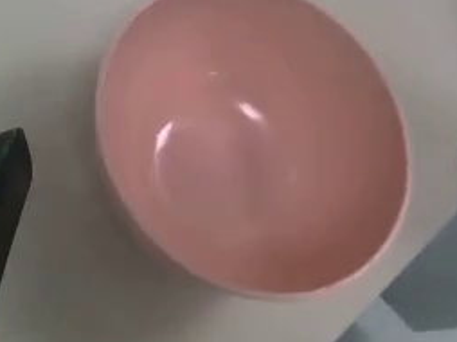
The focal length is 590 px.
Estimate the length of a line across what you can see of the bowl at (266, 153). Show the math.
Real size: about 14.5 cm
Opposite edges: (133, 20), (371, 258)
Size in pixels = sqrt((371 - 133)^2 + (258 - 20)^2) = 337 px
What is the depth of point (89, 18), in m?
0.325
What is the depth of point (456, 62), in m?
0.434
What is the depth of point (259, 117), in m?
0.321
